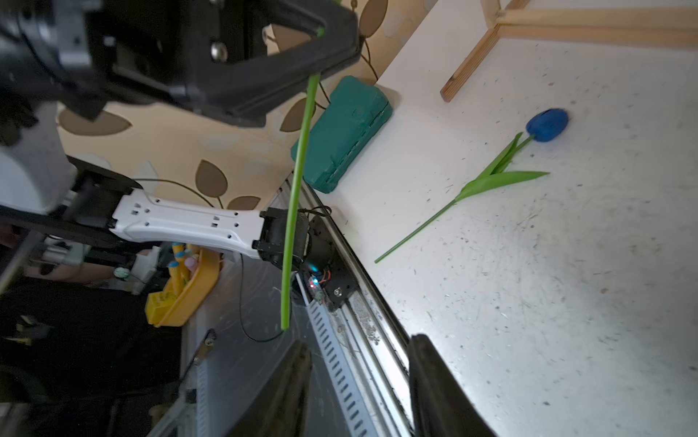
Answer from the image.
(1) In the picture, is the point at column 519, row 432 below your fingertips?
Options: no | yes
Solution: yes
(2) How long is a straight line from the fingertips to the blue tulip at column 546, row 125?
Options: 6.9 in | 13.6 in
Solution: 13.6 in
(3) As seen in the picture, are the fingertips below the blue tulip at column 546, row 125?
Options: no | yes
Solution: yes
